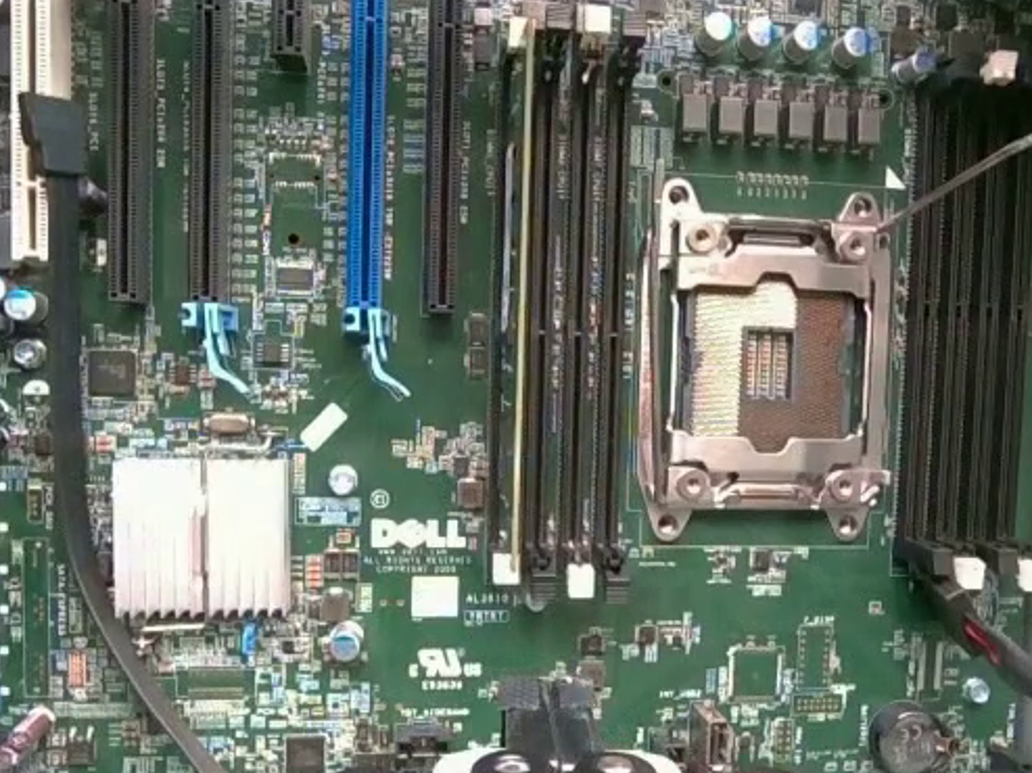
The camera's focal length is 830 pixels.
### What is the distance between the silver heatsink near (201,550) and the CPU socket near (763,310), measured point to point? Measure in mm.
Around 170 millimetres.

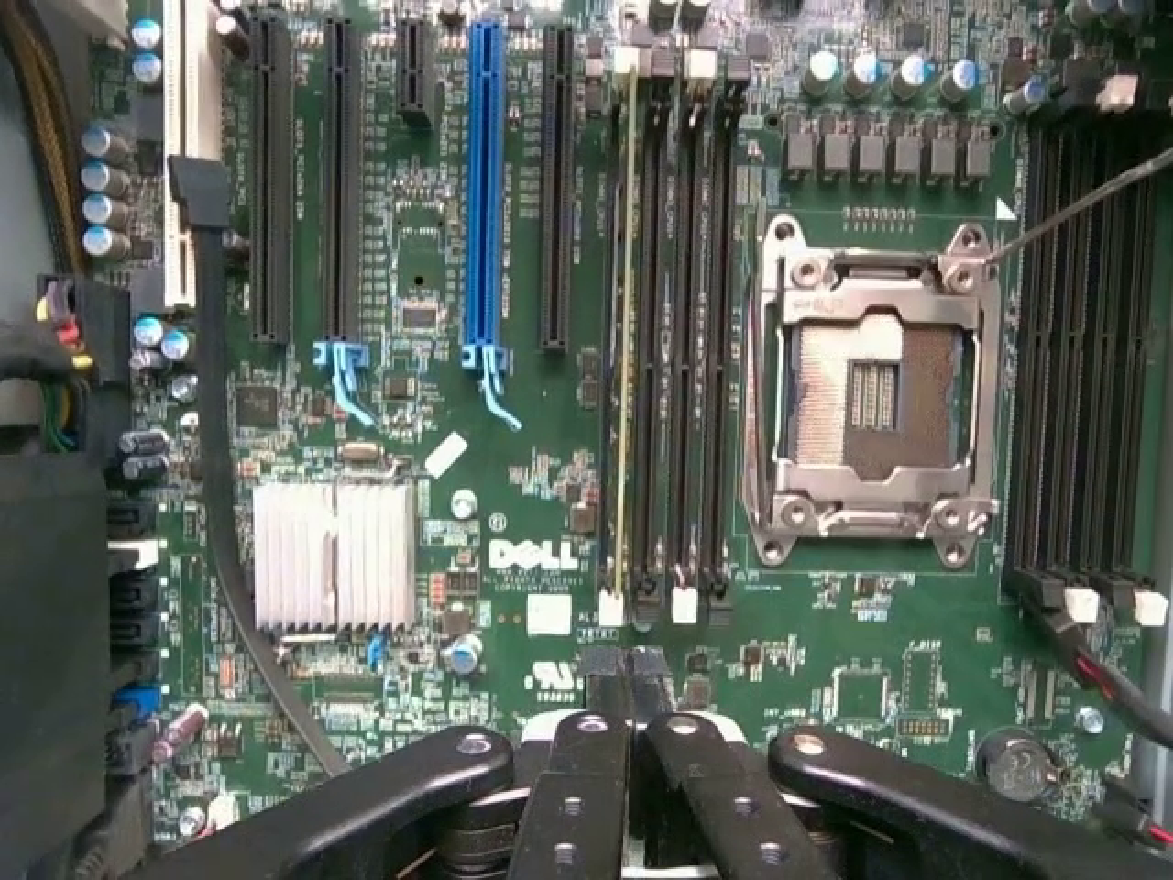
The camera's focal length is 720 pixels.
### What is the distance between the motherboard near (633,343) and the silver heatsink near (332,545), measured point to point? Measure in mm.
Around 105 millimetres.

